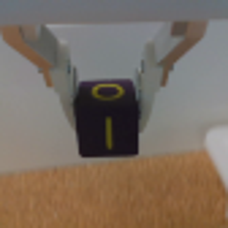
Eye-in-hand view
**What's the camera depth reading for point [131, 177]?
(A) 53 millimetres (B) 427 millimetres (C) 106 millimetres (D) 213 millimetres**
(B) 427 millimetres

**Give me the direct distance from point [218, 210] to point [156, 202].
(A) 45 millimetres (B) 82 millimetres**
(B) 82 millimetres

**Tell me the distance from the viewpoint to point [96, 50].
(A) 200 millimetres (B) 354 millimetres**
(B) 354 millimetres

